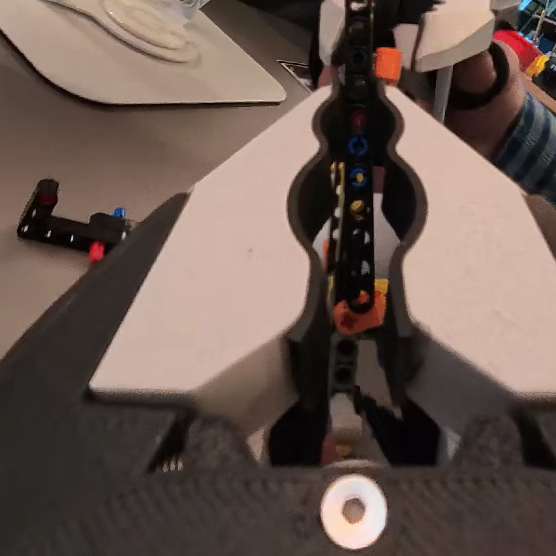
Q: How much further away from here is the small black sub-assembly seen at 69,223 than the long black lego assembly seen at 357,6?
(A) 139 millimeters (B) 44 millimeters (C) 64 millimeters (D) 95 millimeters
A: (D)
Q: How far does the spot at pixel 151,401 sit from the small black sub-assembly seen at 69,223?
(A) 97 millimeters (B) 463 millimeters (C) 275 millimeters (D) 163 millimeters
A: (D)
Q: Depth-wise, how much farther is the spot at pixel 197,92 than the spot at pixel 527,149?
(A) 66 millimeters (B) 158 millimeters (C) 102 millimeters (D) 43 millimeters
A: (A)
